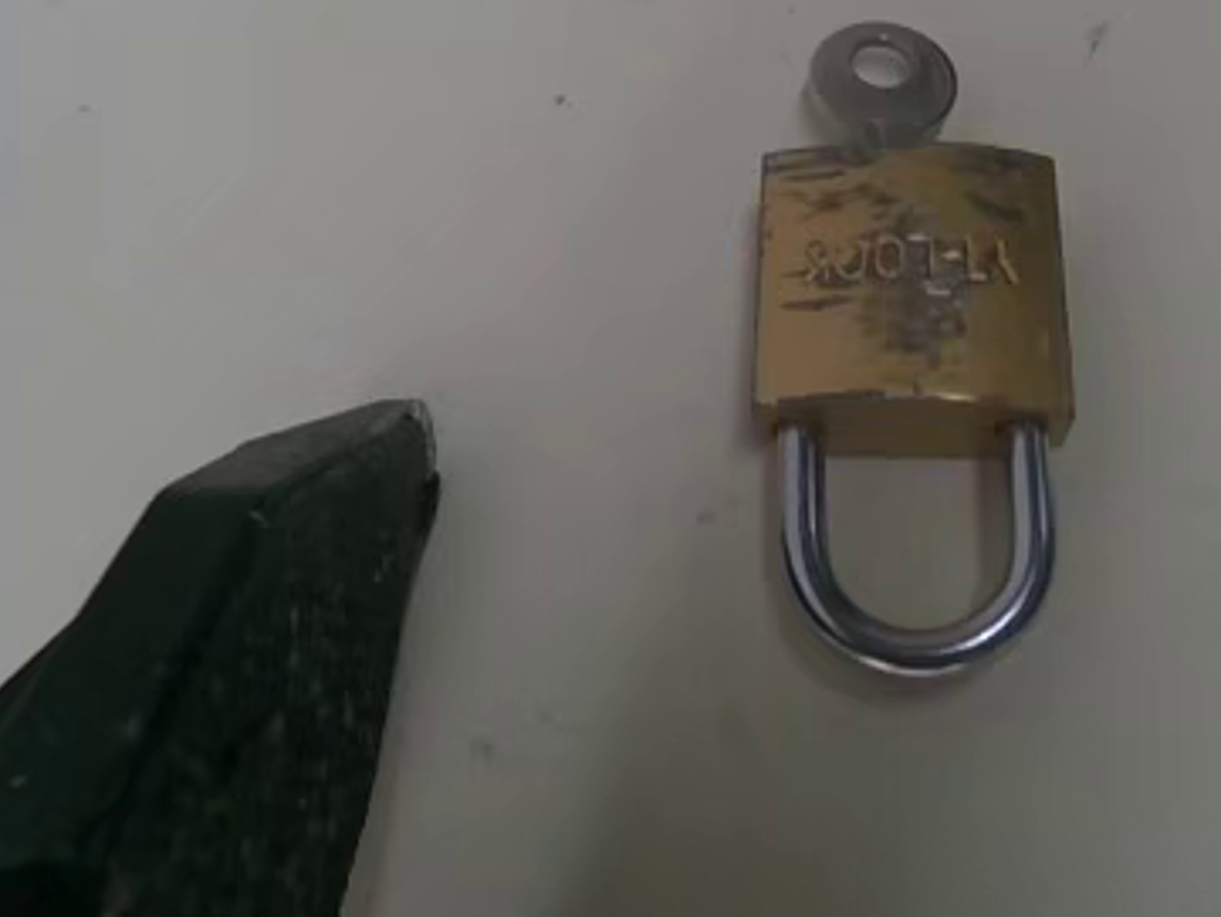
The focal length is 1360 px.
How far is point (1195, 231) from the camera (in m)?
0.115
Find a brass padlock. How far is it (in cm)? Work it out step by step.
Pixel: (908, 279)
Endpoints: (755, 350), (1067, 350)
Size in the image = 1067 - 755 = 312 px
True size ≈ 2.3 cm
Depth = focal length * true size / size in the image = 1360 * 2.3 / 312 = 10.0 cm
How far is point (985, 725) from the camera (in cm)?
9.6
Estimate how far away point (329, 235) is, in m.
0.118
